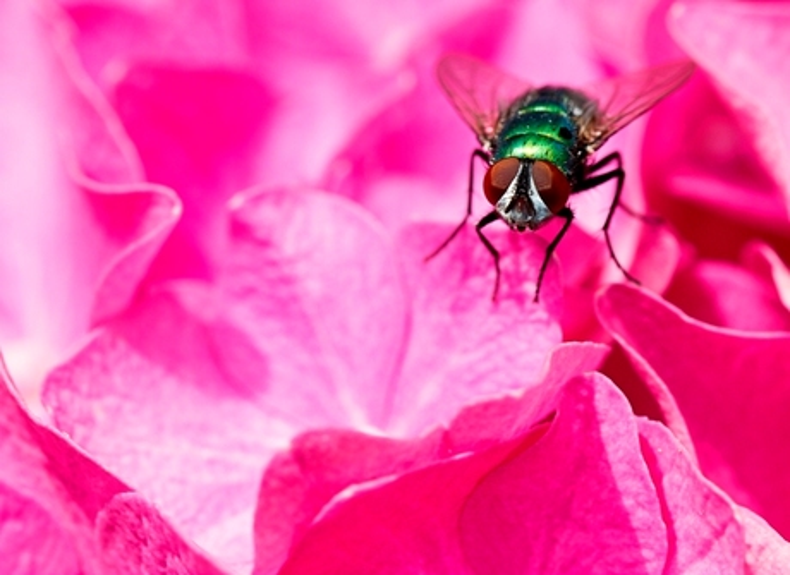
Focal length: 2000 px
Which one's further back, the point at (33,459) or the point at (98,52)? Tell me briefly. It's the point at (98,52).
How far from the camera would you say the green fly located at (546,141) is? Tell me briefly. 2.8 inches, roughly.
i need the depth for the point at (217,378)
Tell me briefly. It's roughly 3.0 inches from the lens.
Less than 6 inches from the camera: is that where the point at (182,392) is? Return a boolean. true
